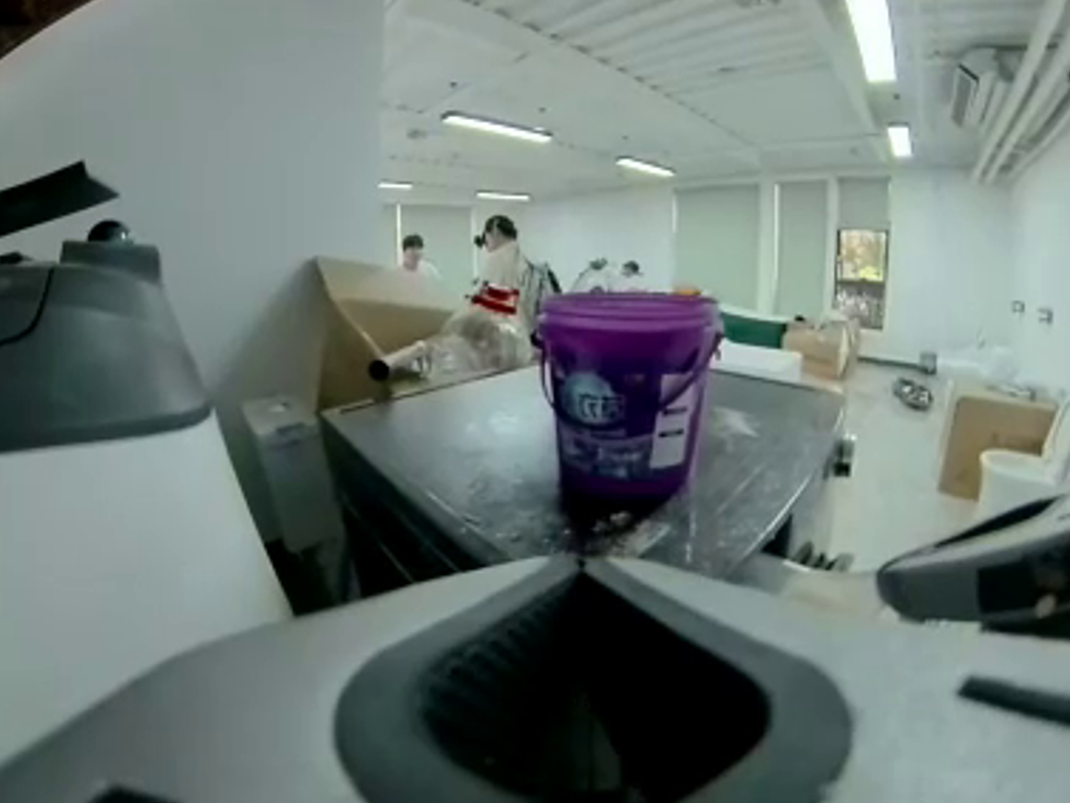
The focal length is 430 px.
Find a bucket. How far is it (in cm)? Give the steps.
Location: (622, 401)
Endpoints: (549, 401), (702, 401)
Size in the image = 702 − 549 = 153 px
Real size ≈ 12.7 cm
Depth = focal length × real size / size in the image = 430 × 12.7 / 153 = 35.7 cm
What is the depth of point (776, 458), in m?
0.411
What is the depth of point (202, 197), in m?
0.962
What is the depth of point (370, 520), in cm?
43.0
